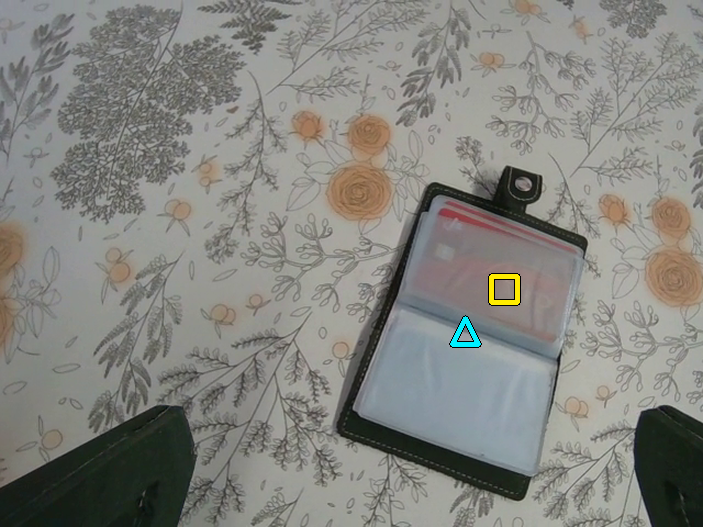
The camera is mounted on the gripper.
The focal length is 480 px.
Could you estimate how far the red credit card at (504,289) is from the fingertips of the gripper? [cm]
approximately 18.1 cm
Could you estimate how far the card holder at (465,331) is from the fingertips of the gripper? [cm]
approximately 16.9 cm
